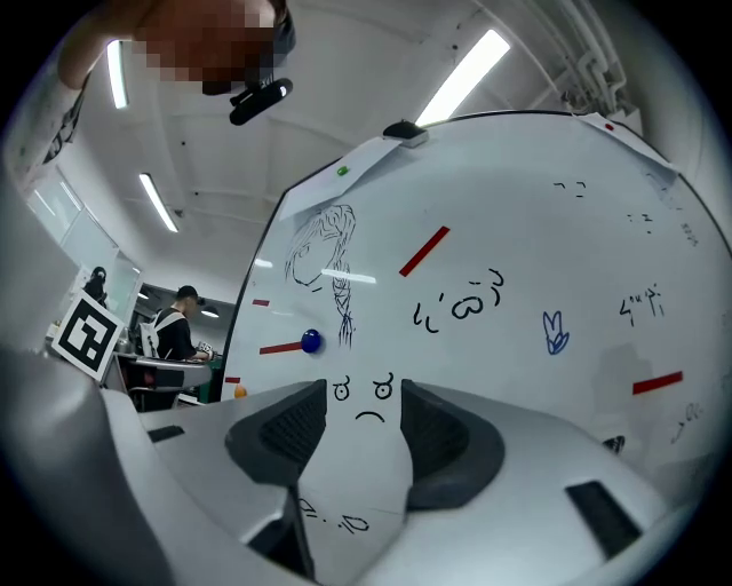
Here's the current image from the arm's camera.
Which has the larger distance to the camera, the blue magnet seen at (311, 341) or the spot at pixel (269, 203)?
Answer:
The spot at pixel (269, 203)
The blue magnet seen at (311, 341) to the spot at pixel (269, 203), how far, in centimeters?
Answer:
About 324.7 cm
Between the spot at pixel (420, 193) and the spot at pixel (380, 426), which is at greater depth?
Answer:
The spot at pixel (420, 193)
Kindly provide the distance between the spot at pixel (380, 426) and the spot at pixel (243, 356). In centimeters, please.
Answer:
About 26.9 cm
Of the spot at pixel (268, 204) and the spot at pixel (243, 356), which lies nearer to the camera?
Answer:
The spot at pixel (243, 356)
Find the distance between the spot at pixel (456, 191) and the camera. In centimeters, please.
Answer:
About 20.3 cm
